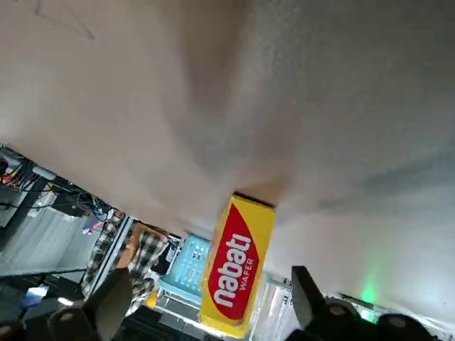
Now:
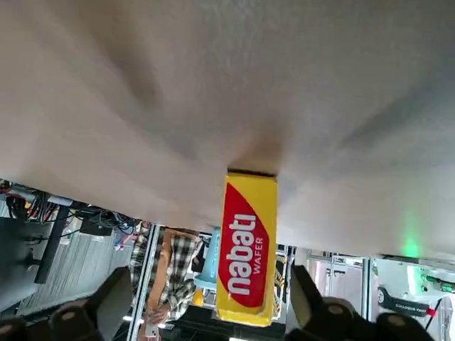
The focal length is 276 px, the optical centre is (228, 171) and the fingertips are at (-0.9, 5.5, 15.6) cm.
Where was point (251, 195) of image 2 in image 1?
[251, 219]
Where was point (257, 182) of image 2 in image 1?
[258, 209]
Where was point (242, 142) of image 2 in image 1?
[252, 176]
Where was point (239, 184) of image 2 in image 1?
[243, 208]
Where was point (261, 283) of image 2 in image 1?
[244, 299]
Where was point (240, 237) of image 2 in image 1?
[233, 255]
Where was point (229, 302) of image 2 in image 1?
[213, 311]
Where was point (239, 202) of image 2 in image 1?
[239, 224]
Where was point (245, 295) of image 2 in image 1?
[228, 307]
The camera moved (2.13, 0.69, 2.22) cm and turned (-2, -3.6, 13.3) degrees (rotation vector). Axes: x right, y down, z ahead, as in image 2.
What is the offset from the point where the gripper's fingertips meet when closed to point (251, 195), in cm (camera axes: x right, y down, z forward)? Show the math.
Match in image 1: (251, 219)
Lens distortion: small
Corrected for the turn = (251, 219) rotated by (2, 3.6, -13.3) degrees = (278, 201)
Parallax in x = 278 - 251 = 27 px
Pixels from centre = 278 - 228 = 50 px
Depth = (focal length × move right - pixels from centre × move ahead) / parallax = (276 × 2.13 - 50 × 2.22) / 27 = (587.88 - 111) / 27 = 476.88 / 27 = 17.7 cm
Right of the camera = (x - centre x) × depth / focal length = (251 - 228) × 17.7 / 276 = 1.5 cm
Down from the camera = (y - centre y) × depth / focal length = (195 - 171) × 17.7 / 276 = 1.5 cm
Offset = (right, down, depth) - fingertips = (1.5, 1.5, 17.7) - (-0.9, 5.5, 15.6) = (2.4, -4.0, 2.1) cm
Would closing now pinch that exact spot? no
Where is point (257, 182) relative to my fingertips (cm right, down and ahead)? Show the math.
Match in image 1: (258, 209)
Lens distortion: small
Corrected for the turn = (258, 209) rotated by (2, 3.6, -13.3) degrees = (282, 190)
Parallax in x = 282 - 257 = 25 px
Pixels from centre = 282 - 228 = 54 px
Depth = (focal length × move right - pixels from centre × move ahead) / parallax = (276 × 2.13 - 54 × 2.22) / 25 = (587.88 - 119.88) / 25 = 468 / 25 = 18.7 cm
Right of the camera = (x - centre x) × depth / focal length = (257 - 228) × 18.7 / 276 = 2.0 cm
Down from the camera = (y - centre y) × depth / focal length = (182 - 171) × 18.7 / 276 = 0.7 cm
Offset = (right, down, depth) - fingertips = (2.0, 0.7, 18.7) - (-0.9, 5.5, 15.6) = (2.9, -4.8, 3.1) cm
Would closing now pinch that exact spot? no
